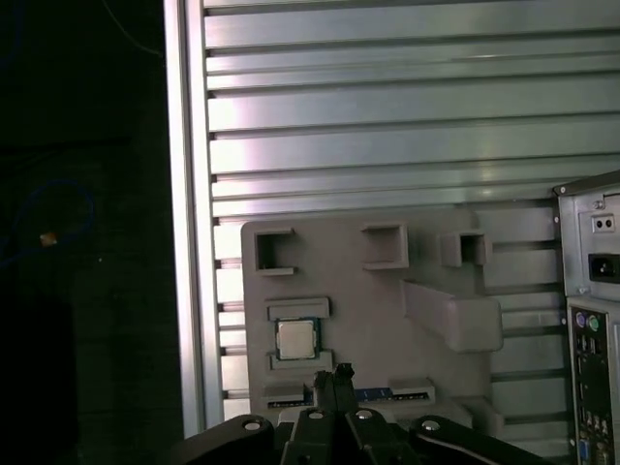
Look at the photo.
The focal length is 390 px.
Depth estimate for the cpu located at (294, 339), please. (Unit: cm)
33.3 cm
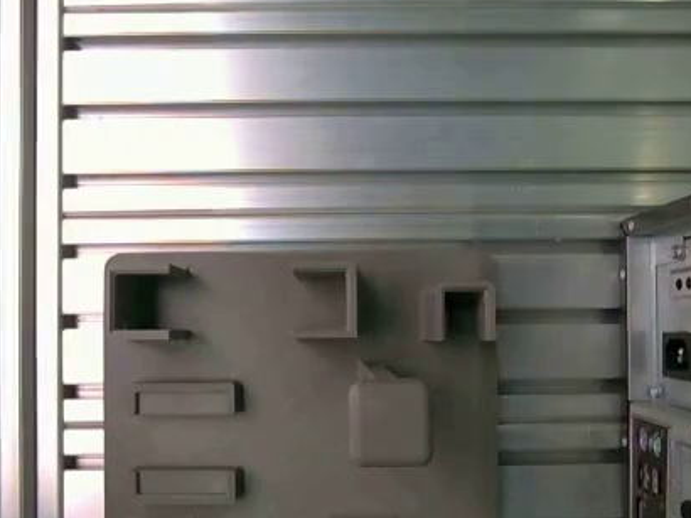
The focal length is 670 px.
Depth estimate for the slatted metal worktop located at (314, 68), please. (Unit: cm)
39.3 cm
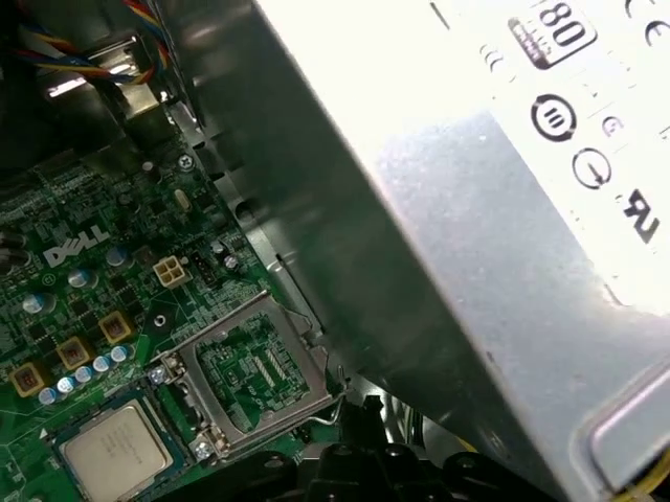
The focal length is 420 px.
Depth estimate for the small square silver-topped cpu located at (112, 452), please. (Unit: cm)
16.1 cm
